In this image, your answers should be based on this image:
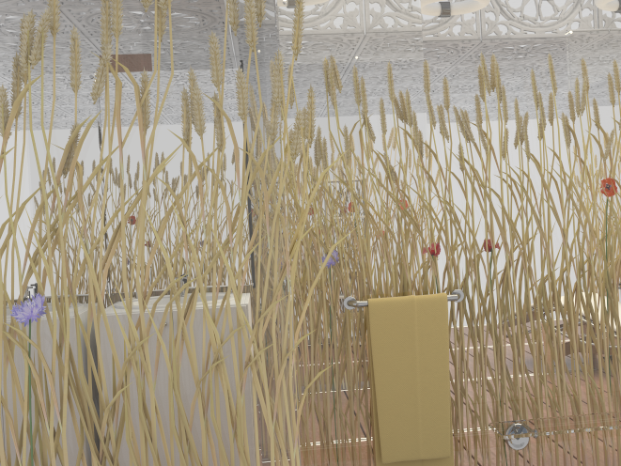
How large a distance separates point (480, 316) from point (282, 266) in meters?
1.48

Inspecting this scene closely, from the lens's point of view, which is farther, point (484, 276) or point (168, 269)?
point (484, 276)

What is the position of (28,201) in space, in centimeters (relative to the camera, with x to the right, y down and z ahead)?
(-56, -6, 169)

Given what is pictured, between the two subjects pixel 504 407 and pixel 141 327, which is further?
pixel 504 407

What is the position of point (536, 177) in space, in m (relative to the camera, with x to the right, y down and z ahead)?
(0.83, -0.21, 3.02)

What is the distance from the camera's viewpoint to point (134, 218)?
1.71 meters

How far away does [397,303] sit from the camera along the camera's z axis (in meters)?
2.92

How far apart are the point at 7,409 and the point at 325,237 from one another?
148cm

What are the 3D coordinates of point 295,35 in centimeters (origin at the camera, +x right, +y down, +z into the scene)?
(-3, -42, 177)

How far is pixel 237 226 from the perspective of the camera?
172 cm

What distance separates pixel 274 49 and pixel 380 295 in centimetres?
145

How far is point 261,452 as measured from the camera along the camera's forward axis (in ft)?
5.67

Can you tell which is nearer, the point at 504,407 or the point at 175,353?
the point at 175,353

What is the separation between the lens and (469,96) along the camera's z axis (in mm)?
3002

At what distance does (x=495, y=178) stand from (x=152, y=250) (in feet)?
5.43

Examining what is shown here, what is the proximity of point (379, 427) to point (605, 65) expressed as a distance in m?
1.57

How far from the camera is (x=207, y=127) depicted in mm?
1711

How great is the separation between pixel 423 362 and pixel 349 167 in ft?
2.42

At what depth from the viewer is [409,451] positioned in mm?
2926

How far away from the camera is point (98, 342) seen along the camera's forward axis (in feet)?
5.60

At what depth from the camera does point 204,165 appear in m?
1.71
